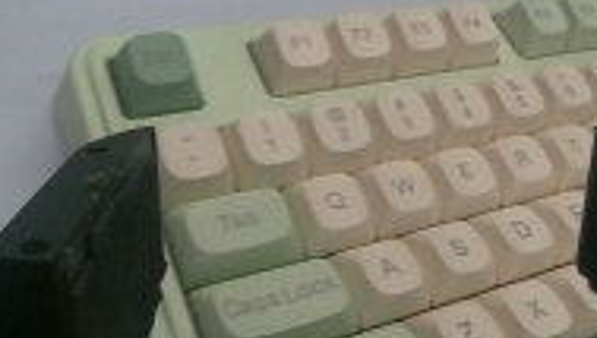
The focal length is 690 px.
[request] Checking: how far is the surface at (352,320) from my camera right now? No need to be exact. Reply in plain English.
[reply] The depth is 14 centimetres.
[request] quick q: the surface at (386,33) under 10 centimetres from the cam? Write 1 for yes and 0 for no.
[reply] 0
[request] What is the depth value of the surface at (563,77)? No need to be exact. Reply in plain English.
[reply] 20 centimetres from the camera.
[request] For this image, is the surface at (254,279) less than 20 centimetres away from the camera? Write 1 for yes and 0 for no.
[reply] 1
[request] Identify whichever of the surface at (184,36) and the surface at (273,235) lies farther from the camera. Reply in plain English.
[reply] Looks like the surface at (184,36).
[request] Roughly how far is the surface at (273,235) from the surface at (184,36) in the actual scene? No need to be exact. Reply in plain English.
[reply] About 7 centimetres, straight-line.
[request] For the log: distance between the surface at (563,77) and the surface at (352,320)? No need to be exact. Reply in plain English.
[reply] roughly 11 centimetres
[request] camera to the surface at (77,124) distance pls
No need to be exact. Reply in plain English.
[reply] Roughly 17 centimetres from the viewpoint.
